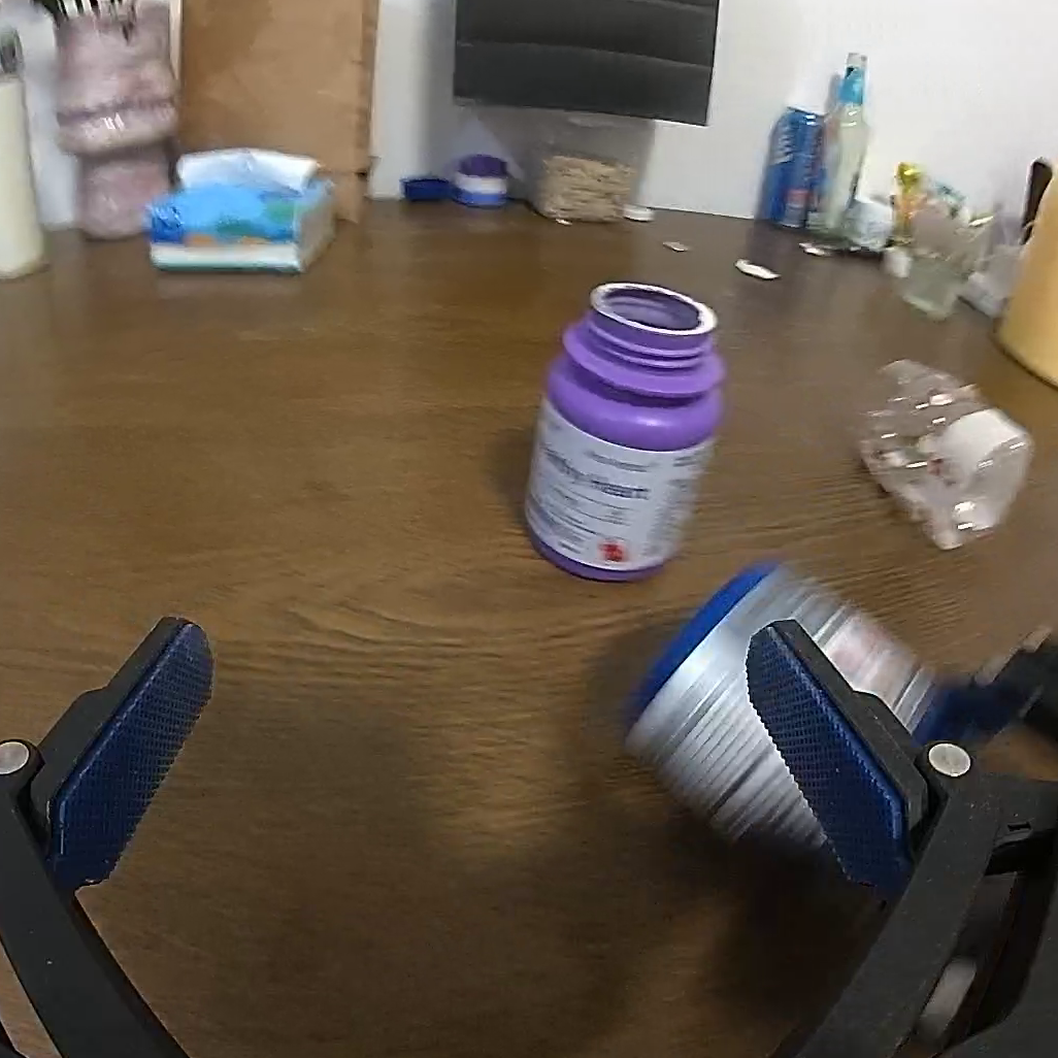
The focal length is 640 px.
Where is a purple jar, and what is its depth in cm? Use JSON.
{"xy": [626, 431], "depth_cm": 20.2}
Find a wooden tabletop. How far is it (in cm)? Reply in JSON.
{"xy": [171, 454], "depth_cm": 28.5}
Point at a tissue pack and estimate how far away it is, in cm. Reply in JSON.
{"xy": [238, 210], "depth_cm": 44.9}
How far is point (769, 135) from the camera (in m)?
0.710
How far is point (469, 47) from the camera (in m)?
0.513
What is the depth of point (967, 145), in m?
0.719
